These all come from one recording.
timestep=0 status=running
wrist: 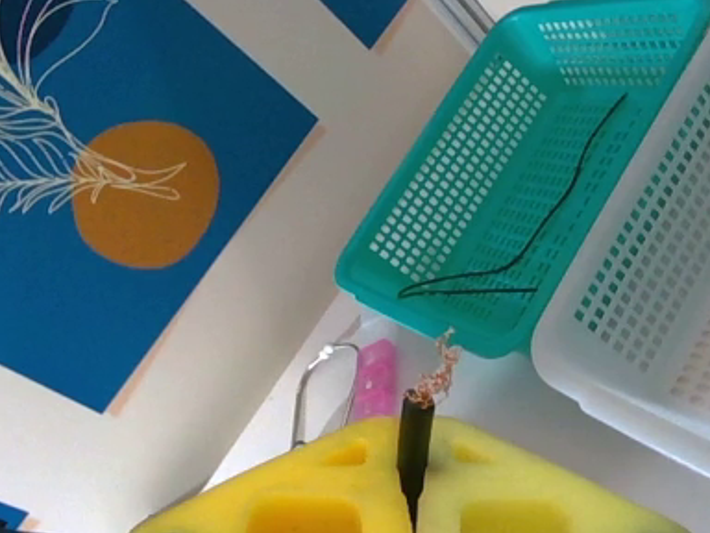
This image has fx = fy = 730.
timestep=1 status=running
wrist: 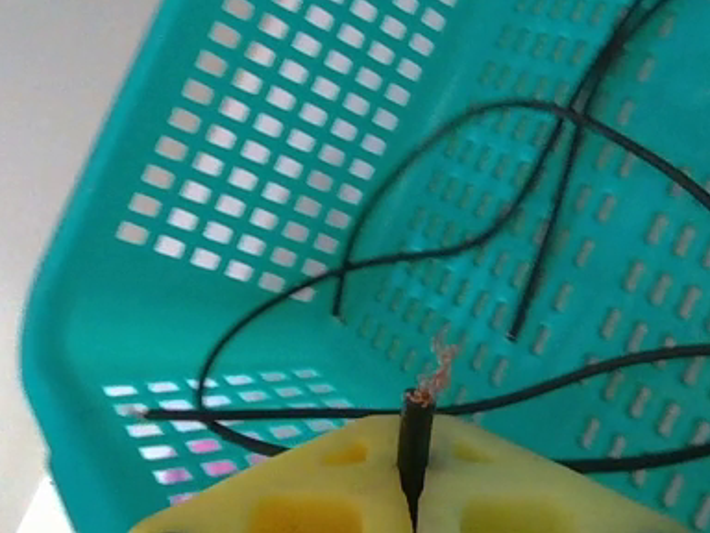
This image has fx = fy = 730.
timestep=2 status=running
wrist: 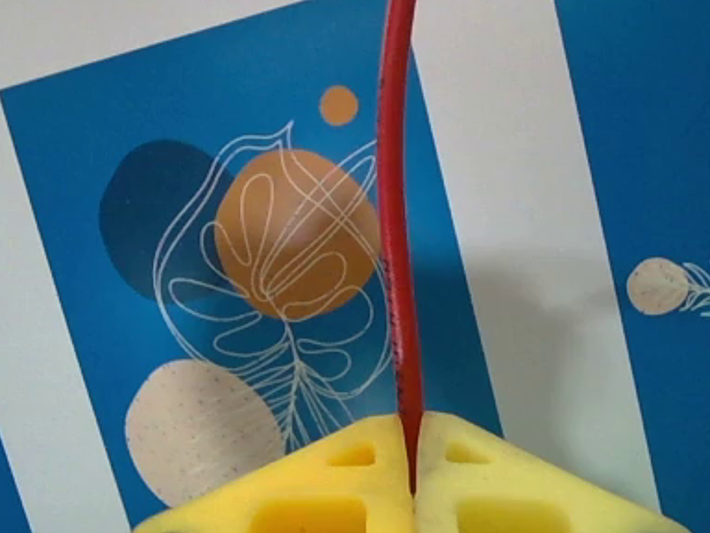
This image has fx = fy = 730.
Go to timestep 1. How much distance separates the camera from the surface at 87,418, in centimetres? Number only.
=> 21.5
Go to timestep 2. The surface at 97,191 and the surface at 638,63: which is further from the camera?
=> surface at 97,191
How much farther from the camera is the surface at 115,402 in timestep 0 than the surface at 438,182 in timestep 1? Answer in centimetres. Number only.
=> 57.3
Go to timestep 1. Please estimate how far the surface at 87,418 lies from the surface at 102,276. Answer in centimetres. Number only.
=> 5.3
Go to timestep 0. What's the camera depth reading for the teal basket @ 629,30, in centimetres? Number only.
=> 63.3
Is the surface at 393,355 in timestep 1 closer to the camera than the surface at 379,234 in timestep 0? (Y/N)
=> Y
